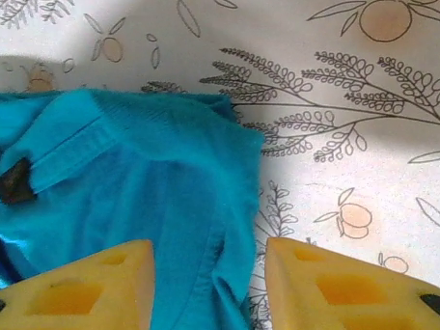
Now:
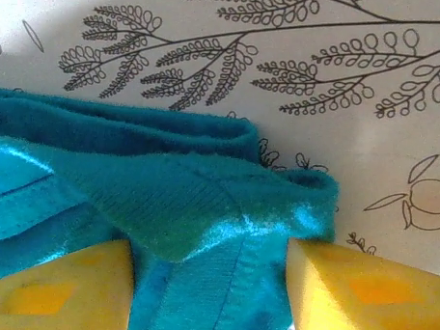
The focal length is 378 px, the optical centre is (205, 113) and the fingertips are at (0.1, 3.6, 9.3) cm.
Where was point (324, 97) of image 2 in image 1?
[283, 146]
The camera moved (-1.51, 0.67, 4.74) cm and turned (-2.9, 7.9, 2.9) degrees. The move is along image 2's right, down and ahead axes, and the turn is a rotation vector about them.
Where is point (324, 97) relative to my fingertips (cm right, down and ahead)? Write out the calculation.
Match in image 1: (283, 146)
Lens distortion: small
With the camera's turn undone = (283, 146) rotated by (2.9, -7.9, -2.9) degrees = (231, 124)
Shift in x = 231 − 324 = -93 px
Pixels from centre = 231 − 205 = 26 px
Depth = (focal length × move right − pixels from centre × move ahead) / shift = (378 × (-1.51) − 26 × 4.74) / (-93) = (-570.78 − 123.24) / (-93) = -694.02 / (-93) = 7.5 cm
Right of the camera = (x − centre x) × depth / focal length = (324 − 205) × 7.5 / 378 = 2.4 cm
Down from the camera = (y − centre y) × depth / focal length = (97 − 113) × 7.5 / 378 = -0.3 cm
From the fingertips = (right, down, depth) − fingertips = (2.4, -0.3, 7.5) − (0.1, 3.6, 9.3) = (2.3, -3.9, -1.8) cm
Would closing now pinch that exact spot? no
